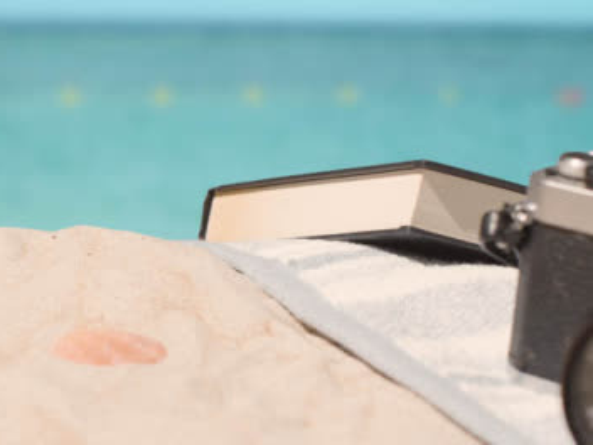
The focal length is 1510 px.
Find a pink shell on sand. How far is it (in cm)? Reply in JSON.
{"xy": [108, 348], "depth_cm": 72.5}
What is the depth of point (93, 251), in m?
0.820
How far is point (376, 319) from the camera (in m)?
0.788
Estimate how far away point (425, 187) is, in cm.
84.1
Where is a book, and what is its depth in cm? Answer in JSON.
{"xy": [364, 208], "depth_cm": 87.7}
